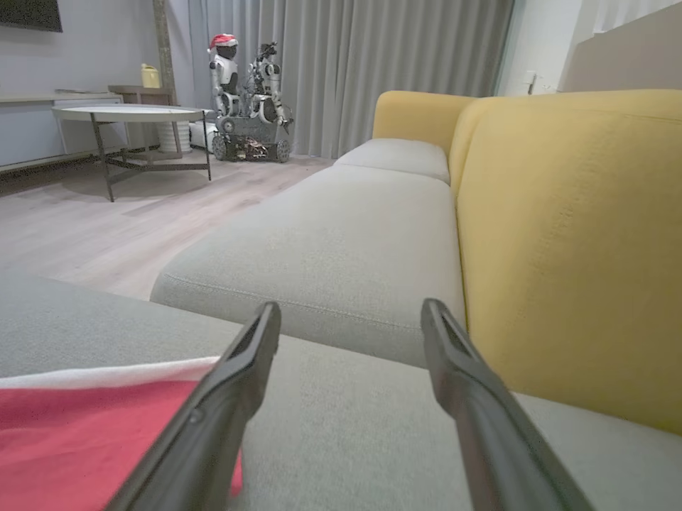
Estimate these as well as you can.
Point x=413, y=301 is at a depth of 56 cm.
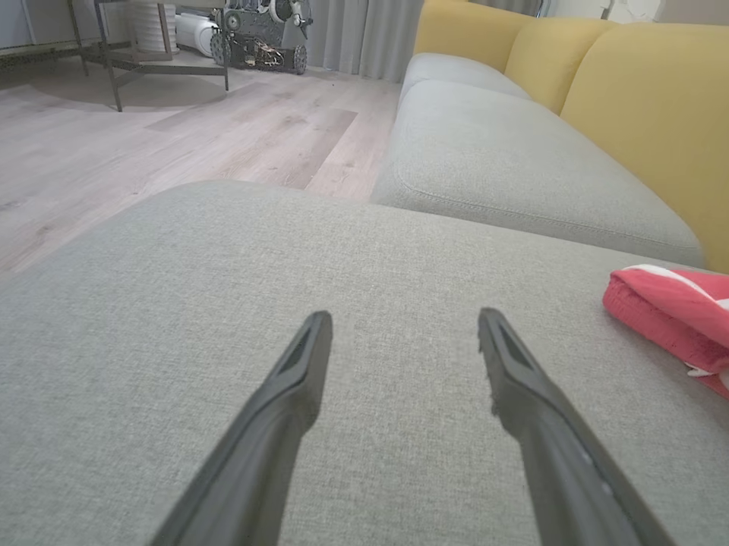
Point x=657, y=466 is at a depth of 17 cm.
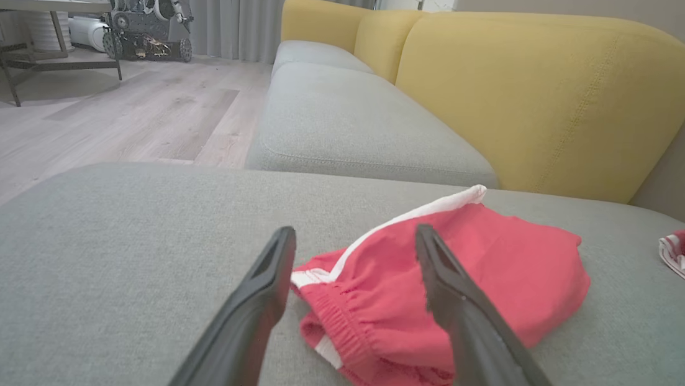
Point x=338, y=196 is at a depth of 38 cm.
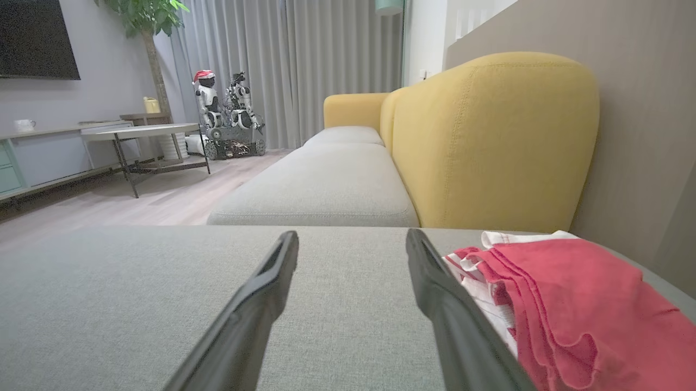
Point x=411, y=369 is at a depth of 22 cm.
